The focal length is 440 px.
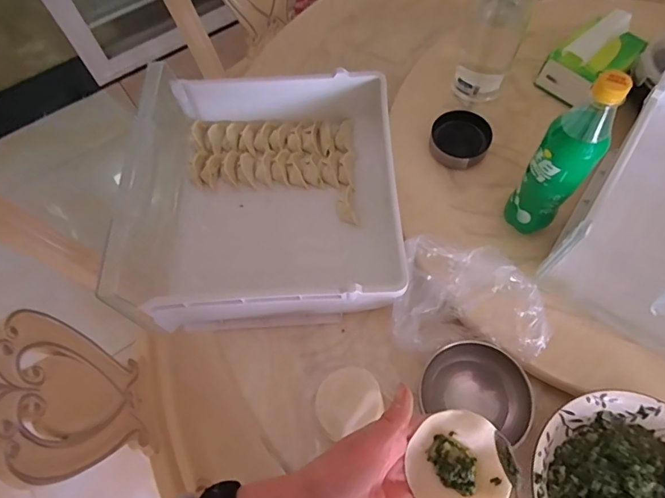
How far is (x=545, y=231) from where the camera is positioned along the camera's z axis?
589 millimetres

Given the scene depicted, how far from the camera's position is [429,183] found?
0.636 metres

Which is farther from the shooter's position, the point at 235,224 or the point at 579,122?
the point at 235,224

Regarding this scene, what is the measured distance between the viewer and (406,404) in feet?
1.038

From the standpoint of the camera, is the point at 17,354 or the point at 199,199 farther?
the point at 199,199

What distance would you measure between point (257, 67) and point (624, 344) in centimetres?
74.5

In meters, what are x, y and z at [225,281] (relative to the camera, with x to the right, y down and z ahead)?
(-0.151, 0.045, 0.626)

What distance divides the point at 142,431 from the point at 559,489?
0.608m

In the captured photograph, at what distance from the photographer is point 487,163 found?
651mm

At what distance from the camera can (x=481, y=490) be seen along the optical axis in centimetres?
32.5

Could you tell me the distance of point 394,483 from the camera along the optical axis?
0.336 metres

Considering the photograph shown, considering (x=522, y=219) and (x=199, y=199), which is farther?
(x=199, y=199)

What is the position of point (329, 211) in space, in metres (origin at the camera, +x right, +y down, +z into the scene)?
(-0.005, -0.056, 0.655)

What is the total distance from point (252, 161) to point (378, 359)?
14.00 inches

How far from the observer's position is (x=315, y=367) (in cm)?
54.2

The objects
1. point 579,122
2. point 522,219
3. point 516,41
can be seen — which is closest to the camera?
point 579,122

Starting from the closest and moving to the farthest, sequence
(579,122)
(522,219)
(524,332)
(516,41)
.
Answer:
(579,122) → (524,332) → (522,219) → (516,41)

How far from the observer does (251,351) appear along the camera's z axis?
1.925 ft

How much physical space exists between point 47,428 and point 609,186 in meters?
0.742

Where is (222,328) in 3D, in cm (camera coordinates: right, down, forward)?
(-14.8, 10.8, 59.9)

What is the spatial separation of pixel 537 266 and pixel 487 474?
0.326 meters

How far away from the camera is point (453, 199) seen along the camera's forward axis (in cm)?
62.9

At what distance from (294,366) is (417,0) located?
0.754m
